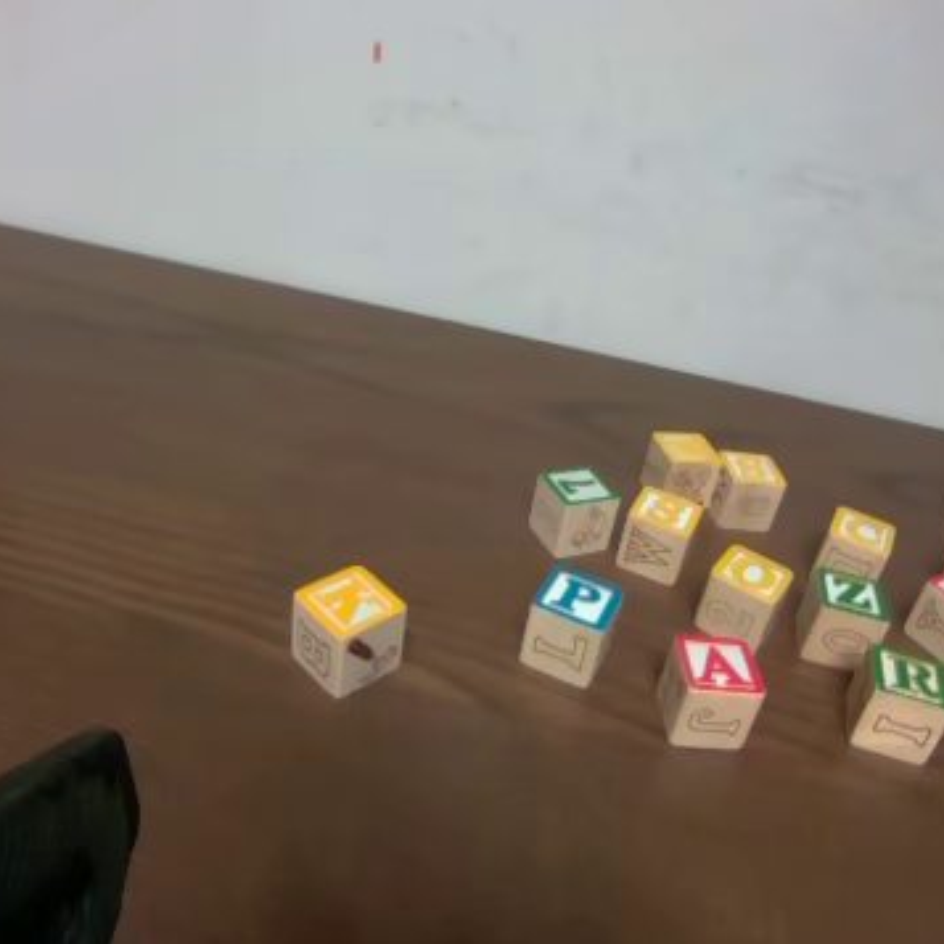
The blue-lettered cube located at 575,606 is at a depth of 330 millimeters.
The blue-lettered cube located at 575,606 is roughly 32 millimeters across.
